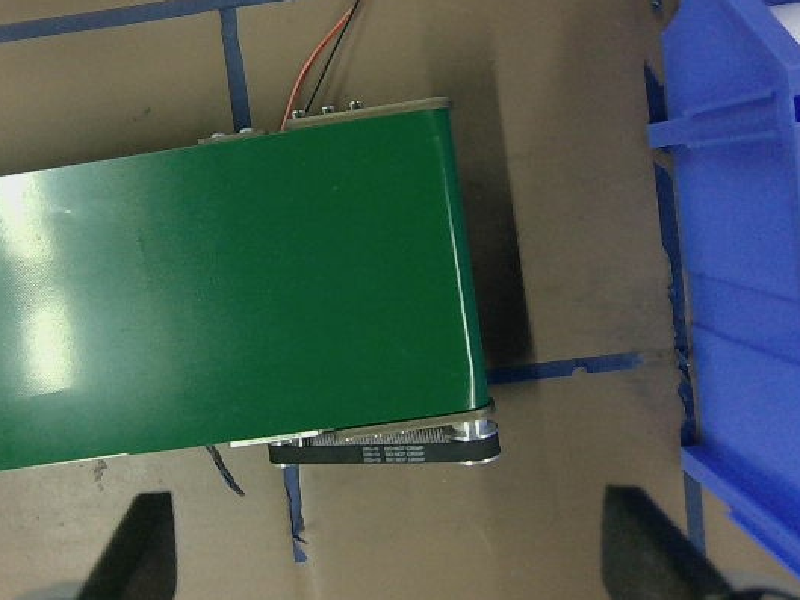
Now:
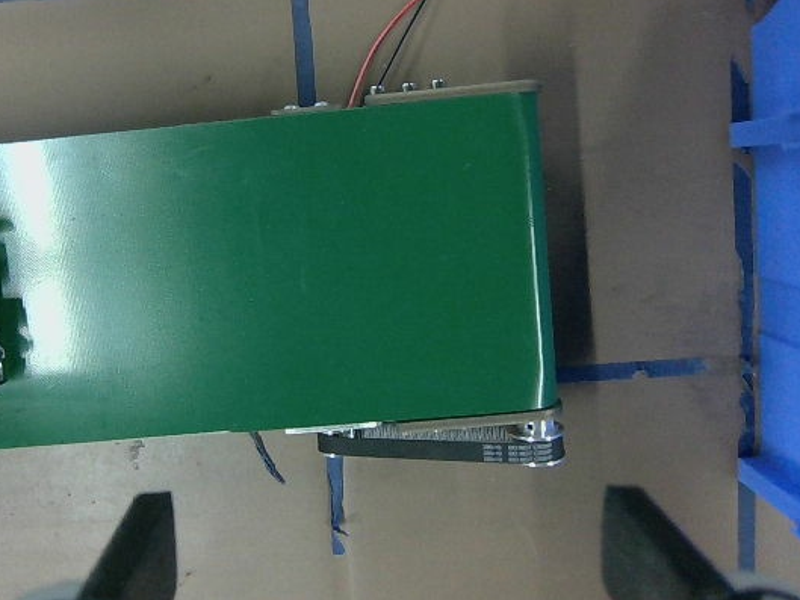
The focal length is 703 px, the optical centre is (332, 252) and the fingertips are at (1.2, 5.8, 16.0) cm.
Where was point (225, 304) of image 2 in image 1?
[149, 326]
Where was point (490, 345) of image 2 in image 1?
[420, 351]
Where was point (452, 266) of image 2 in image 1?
[379, 278]
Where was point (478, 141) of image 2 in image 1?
[397, 158]
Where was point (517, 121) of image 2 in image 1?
[433, 137]
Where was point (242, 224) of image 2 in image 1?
[170, 249]
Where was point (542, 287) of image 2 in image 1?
[466, 294]
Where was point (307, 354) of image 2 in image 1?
[243, 369]
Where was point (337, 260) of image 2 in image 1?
[266, 278]
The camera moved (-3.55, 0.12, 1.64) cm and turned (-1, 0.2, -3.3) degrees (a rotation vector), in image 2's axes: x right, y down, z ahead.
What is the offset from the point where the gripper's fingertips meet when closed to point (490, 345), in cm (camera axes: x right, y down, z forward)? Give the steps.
In image 1: (420, 351)
Lens distortion: small
With the camera's turn undone = (420, 351) rotated by (1, -0.2, 3.3) degrees = (412, 343)
Parallax in x = 412 - 490 = -78 px
Pixels from centre = 412 - 332 = 80 px
Depth = (focal length · move right - pixels from centre · move ahead) / parallax = (703 · (-3.55) - 80 · 1.64) / (-78) = (-2495.65 - 131.2) / (-78) = -2626.85 / (-78) = 33.7 cm
Right of the camera = (x - centre x) · depth / focal length = (490 - 332) · 33.7 / 703 = 7.6 cm
Down from the camera = (y - centre y) · depth / focal length = (345 - 252) · 33.7 / 703 = 4.5 cm
Offset = (right, down, depth) - fingertips = (7.6, 4.5, 33.7) - (1.2, 5.8, 16.0) = (6.4, -1.3, 17.7) cm
Is that point where the fingertips would close? no
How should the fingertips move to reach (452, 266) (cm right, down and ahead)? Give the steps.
In image 1: (379, 278)
Lens distortion: small
With the camera's turn undone = (379, 278) rotated by (1, -0.2, 3.3) degrees = (375, 268)
Parallax in x = 375 - 452 = -77 px
Pixels from centre = 375 - 332 = 43 px
Depth = (focal length · move right - pixels from centre · move ahead) / parallax = (703 · (-3.55) - 43 · 1.64) / (-77) = (-2495.65 - 70.52) / (-77) = -2566.17 / (-77) = 33.3 cm
Right of the camera = (x - centre x) · depth / focal length = (452 - 332) · 33.3 / 703 = 5.7 cm
Down from the camera = (y - centre y) · depth / focal length = (266 - 252) · 33.3 / 703 = 0.7 cm
Offset = (right, down, depth) - fingertips = (5.7, 0.7, 33.3) - (1.2, 5.8, 16.0) = (4.5, -5.1, 17.3) cm
Is that point where the fingertips would close? no
